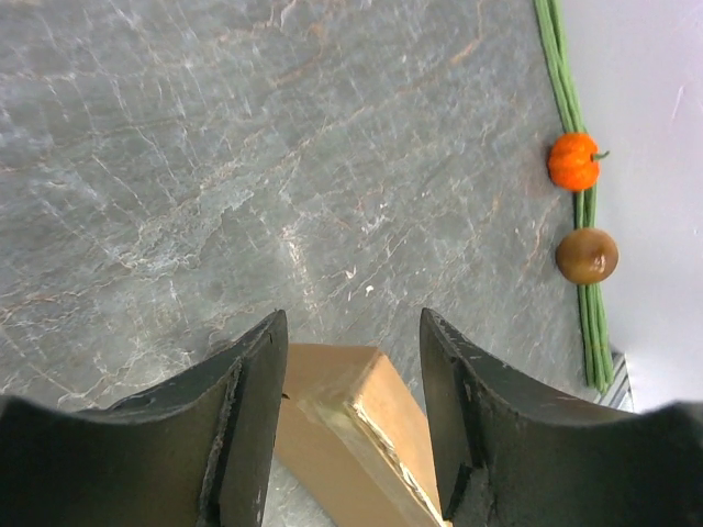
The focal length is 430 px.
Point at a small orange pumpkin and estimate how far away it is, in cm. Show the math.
Pixel: (575, 156)
Endpoints: (565, 188), (585, 134)
Size in the image = √((585 - 565)² + (188 - 134)²) = 58 px
True size ≈ 7.7 cm
Distance = focal length × true size / size in the image = 430 × 7.7 / 58 = 57.1 cm
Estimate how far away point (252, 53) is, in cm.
30.4
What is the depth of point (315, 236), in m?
0.334
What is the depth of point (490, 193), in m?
0.506
